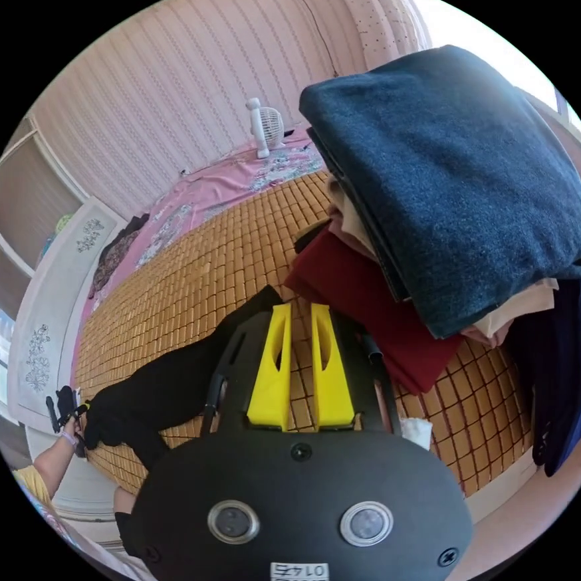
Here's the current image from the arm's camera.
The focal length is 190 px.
Estimate the camera's range to the spot at pixel 363,320. In millimeters, please.

203

Camera distance of the spot at pixel 359,213? In millimeters, please.

155

closer one? the spot at pixel 332,236 / the spot at pixel 178,173

spot at pixel 332,236

depth of the spot at pixel 147,209
In millimeters, please.

1437

What depth would a depth sensor at the camera report for the spot at pixel 421,380? In millimeters, please.

172

